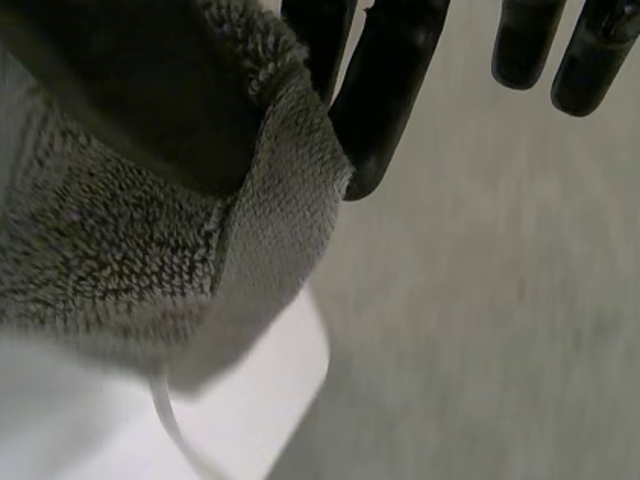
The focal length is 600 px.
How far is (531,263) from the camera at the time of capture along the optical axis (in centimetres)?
57.3

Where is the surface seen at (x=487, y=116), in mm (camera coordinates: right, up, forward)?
(159, 117, 562)

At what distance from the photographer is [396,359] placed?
631 millimetres

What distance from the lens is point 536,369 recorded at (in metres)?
0.590

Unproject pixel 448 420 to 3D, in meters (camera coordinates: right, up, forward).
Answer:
(0.136, -0.191, 0.627)

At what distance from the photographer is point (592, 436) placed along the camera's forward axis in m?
0.585

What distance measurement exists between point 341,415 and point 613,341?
29.3 cm

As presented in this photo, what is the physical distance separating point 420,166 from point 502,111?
0.302ft

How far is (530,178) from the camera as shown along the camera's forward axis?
22.04 inches

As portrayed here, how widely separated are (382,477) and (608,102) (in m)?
0.453

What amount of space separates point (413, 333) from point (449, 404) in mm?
86

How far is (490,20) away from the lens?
54.5cm

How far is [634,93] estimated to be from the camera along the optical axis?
0.521 meters

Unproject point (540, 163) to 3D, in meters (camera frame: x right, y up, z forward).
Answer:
(0.207, 0.072, 0.554)

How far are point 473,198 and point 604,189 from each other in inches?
4.67

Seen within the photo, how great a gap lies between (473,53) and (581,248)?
0.687 ft

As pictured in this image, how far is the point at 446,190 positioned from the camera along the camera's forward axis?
1.921ft

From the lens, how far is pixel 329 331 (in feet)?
2.122
